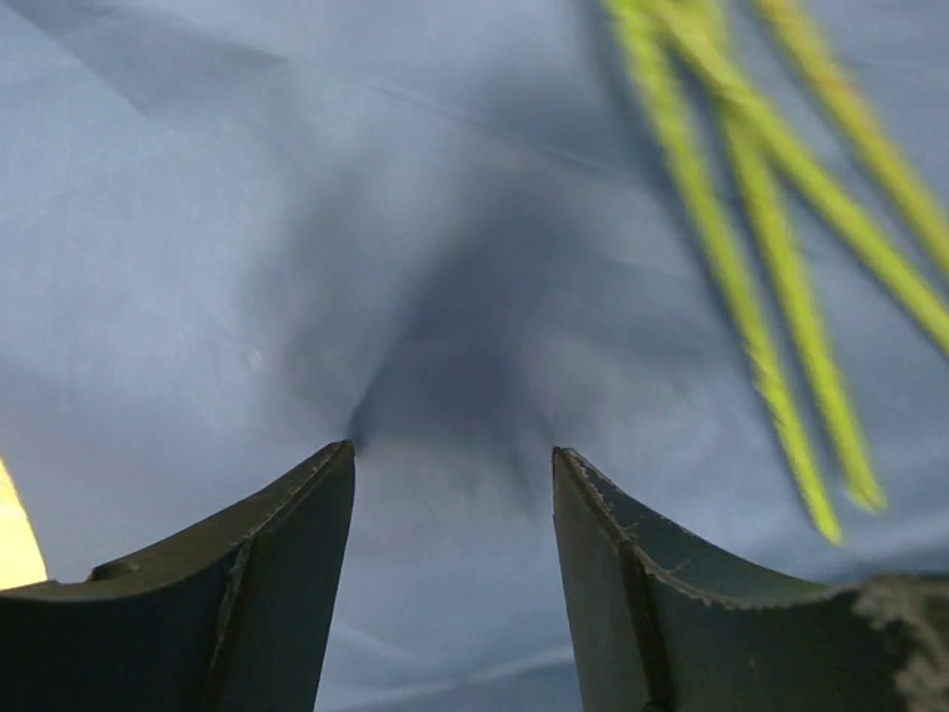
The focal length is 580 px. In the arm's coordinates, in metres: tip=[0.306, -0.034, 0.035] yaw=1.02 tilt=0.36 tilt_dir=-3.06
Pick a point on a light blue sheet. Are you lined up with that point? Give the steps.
Light blue sheet: at (298, 226)
Where the gripper would land: (471, 407)
Error right in the image ≈ -0.044 m
Error up in the image ≈ 0.050 m
Image right, in the arm's axes = (cos(yaw), sin(yaw)) = (cos(1.02), sin(1.02)) = (0.523, 0.852)
Image up, in the arm's axes = (-sin(yaw), cos(yaw)) = (-0.852, 0.523)
Move = error right × image right + error up × image up = -0.044 × (0.523, 0.852) + 0.050 × (-0.852, 0.523) = (-0.066, -0.011) m
New position = tip + move = (0.306, -0.034) + (-0.066, -0.011) = (0.240, -0.045) m
Distance to move = √((-0.066)² + (-0.011)²) = 0.067 m
Lined up (within 0.02 m)? 0.067 ≥ 0.02, so no
